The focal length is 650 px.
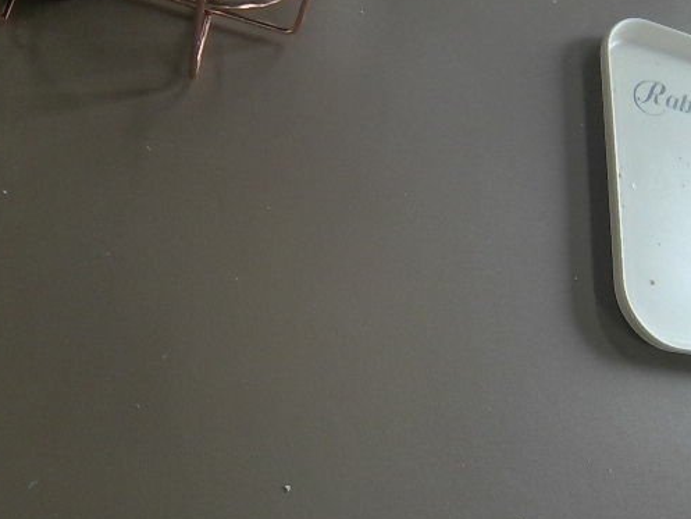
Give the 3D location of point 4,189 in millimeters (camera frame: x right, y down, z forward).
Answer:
(-147, -30, 284)

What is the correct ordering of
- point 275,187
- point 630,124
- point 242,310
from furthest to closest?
point 630,124 → point 275,187 → point 242,310

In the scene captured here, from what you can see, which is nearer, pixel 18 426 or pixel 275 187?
pixel 18 426

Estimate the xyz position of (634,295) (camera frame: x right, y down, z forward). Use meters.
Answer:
(0.164, 0.020, 0.362)

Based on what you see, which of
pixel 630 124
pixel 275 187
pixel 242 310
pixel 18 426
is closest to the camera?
pixel 18 426

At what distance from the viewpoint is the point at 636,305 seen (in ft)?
1.179

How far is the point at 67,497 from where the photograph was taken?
0.827 feet

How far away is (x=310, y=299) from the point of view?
1.010 feet

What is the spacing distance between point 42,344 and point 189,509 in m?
0.091

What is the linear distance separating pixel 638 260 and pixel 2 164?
0.333 m

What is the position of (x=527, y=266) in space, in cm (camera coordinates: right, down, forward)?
(9.9, 0.4, 35.0)

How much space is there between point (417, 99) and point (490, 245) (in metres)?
0.092

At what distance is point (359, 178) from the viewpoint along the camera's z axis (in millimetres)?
338

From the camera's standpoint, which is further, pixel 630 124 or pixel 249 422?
pixel 630 124

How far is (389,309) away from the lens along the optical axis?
0.318 metres

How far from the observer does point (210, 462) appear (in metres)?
0.271

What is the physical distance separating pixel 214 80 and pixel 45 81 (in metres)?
0.078

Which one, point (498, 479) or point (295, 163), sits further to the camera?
point (295, 163)

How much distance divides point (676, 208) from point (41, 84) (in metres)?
0.358

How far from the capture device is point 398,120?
0.357 metres

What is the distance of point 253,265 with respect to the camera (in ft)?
1.002

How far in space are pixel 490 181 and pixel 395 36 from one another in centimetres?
10.0

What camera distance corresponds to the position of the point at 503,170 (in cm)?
36.7
